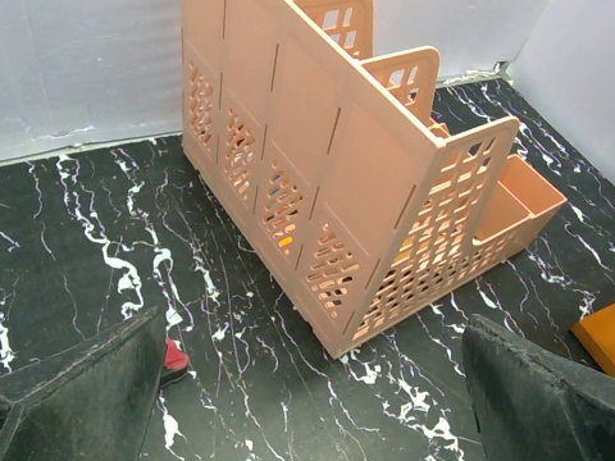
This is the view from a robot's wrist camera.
Seen from the camera, the surface at (483,400) lies at a depth of 12.3 centimetres.
The surface at (159,357) and the surface at (483,400) sit about 8.9 centimetres from each other.
The distance from the camera to the surface at (577,304) is 58.5 centimetres.
Looking through the camera, the surface at (159,357) is about 14.3 centimetres away.
The depth at the surface at (158,374) is 14.1 centimetres.
The surface at (274,249) sits 50.6 centimetres from the camera.
